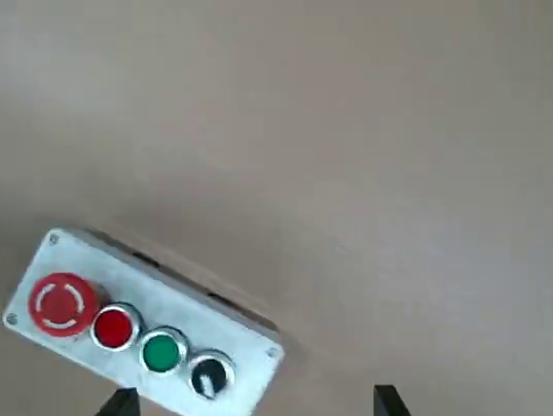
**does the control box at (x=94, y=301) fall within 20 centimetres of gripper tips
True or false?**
true

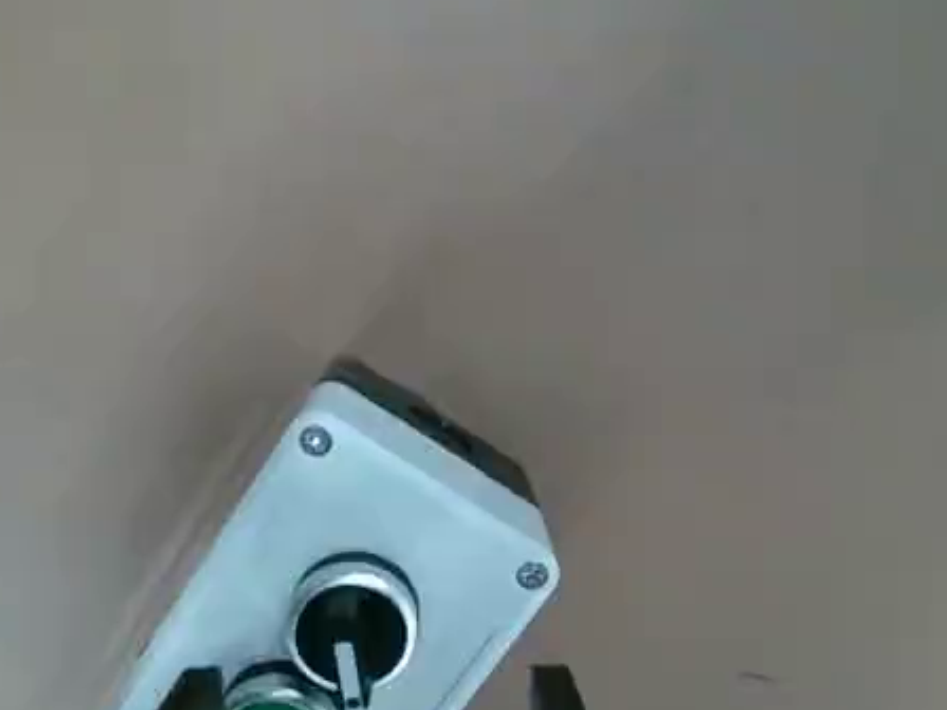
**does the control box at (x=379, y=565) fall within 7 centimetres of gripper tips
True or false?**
true

